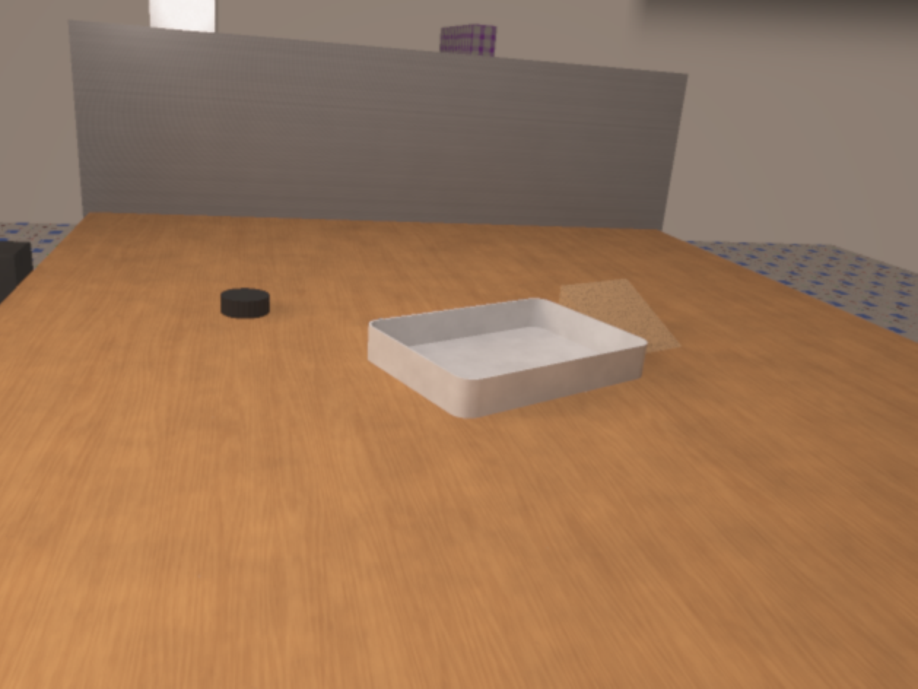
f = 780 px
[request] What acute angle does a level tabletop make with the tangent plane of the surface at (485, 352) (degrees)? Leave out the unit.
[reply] 0
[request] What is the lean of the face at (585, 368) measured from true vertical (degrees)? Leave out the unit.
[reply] 0
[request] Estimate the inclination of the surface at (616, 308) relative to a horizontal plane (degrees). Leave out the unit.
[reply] 29
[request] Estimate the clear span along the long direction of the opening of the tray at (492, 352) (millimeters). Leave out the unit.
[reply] 254
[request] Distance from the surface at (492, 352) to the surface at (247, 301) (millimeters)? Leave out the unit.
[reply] 300
